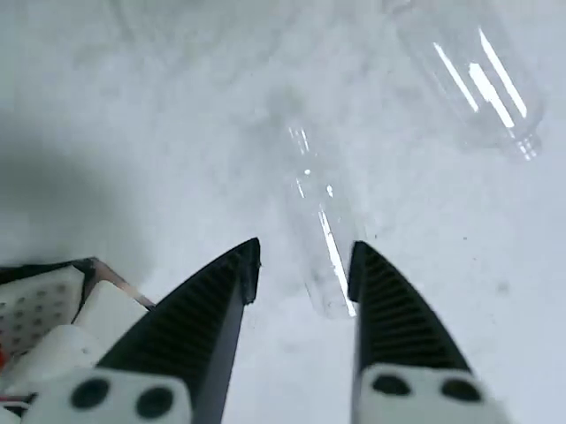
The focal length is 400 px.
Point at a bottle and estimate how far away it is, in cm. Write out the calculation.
Pixel: (455, 40)
Edge pixels: (435, 91), (512, 49)
Size in pixels = sqrt((512 - 435)^2 + (91 - 49)^2) = 88 px
True size ≈ 5.6 cm
Distance = focal length * true size / size in pixels = 400 * 5.6 / 88 = 25.5 cm
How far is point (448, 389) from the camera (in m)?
0.075
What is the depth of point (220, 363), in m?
0.096
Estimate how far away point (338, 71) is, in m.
0.224
